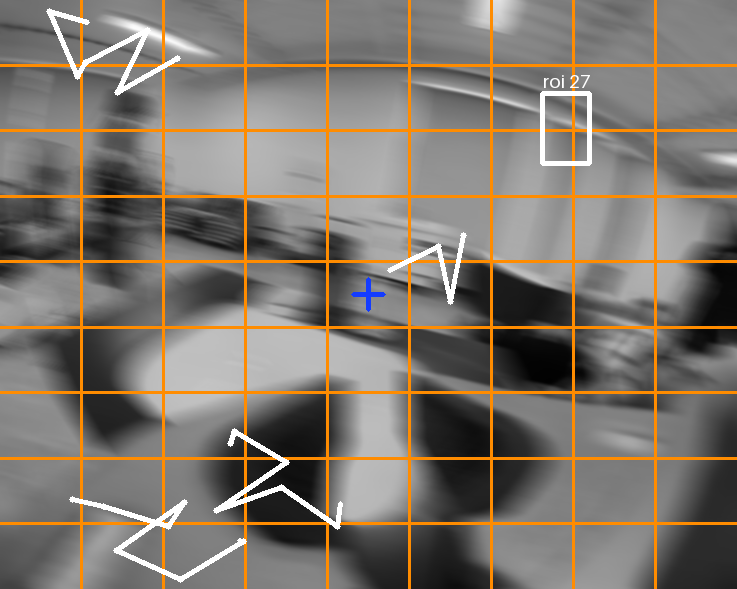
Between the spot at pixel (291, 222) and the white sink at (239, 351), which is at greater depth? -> the spot at pixel (291, 222)
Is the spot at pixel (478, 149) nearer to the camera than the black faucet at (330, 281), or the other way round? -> the black faucet at (330, 281)
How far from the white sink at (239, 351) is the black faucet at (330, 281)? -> 0.21 m
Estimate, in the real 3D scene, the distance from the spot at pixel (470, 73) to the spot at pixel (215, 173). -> 3.79 m
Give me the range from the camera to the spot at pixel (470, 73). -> 1.72 m
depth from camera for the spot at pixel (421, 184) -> 2.42 m
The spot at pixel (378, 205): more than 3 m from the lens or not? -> no
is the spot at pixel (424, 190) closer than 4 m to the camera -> yes
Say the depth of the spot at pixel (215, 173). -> 2.77 m
